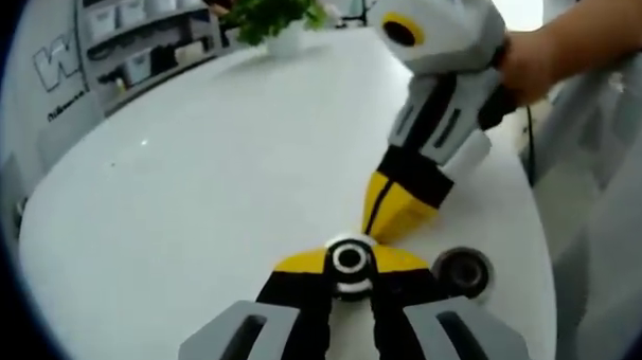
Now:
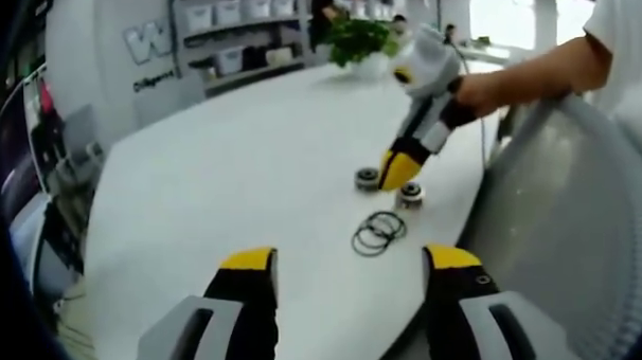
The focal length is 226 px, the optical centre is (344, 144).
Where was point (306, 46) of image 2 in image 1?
[218, 36]
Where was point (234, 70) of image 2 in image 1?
[143, 77]
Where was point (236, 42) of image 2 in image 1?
[144, 45]
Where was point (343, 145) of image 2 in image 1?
[268, 171]
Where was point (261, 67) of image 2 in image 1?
[170, 68]
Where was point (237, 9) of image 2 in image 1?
[142, 5]
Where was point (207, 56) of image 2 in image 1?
[115, 67]
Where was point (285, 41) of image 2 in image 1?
[196, 36]
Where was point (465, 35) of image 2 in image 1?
hidden
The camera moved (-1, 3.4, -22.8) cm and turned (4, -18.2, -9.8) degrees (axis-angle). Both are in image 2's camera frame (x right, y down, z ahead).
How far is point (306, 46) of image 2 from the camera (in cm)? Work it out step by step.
Match in image 1: (218, 36)
Lens distortion: too large to triangulate
Depth ≈ 251.2 cm
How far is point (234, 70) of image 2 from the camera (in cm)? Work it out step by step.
Match in image 1: (143, 77)
Lens distortion: too large to triangulate
Depth ≈ 218.3 cm
